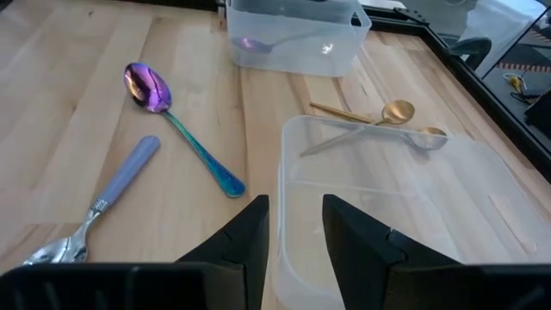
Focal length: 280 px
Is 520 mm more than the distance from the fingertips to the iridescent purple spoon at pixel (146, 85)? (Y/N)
Y

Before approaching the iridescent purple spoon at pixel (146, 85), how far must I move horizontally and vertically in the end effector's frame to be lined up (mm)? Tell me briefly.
Go 151 mm to the left and 21 mm up.

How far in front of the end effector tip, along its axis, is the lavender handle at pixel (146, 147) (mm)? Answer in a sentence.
Along where the gripper points, the separation between its tips and the lavender handle at pixel (146, 147) is 166 mm.

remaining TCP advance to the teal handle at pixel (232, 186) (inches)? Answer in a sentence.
Depth-wise, along the approach, the teal handle at pixel (232, 186) lies in front of the fingers by 5.7 in.

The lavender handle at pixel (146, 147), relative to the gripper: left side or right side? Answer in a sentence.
In the photo, the lavender handle at pixel (146, 147) is found to the left of the gripper.

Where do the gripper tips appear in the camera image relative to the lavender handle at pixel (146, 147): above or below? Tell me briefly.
The gripper tips appear below the lavender handle at pixel (146, 147) in the camera image.

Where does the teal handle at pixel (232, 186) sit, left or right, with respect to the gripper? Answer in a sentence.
Relative to the end effector, the teal handle at pixel (232, 186) falls on the left.

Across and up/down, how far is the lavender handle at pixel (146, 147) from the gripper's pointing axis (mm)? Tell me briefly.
Shift 137 mm to the left and 33 mm down.

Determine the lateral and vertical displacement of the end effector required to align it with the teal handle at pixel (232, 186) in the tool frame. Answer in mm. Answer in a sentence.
The gripper should go 49 mm to the left and 65 mm down.

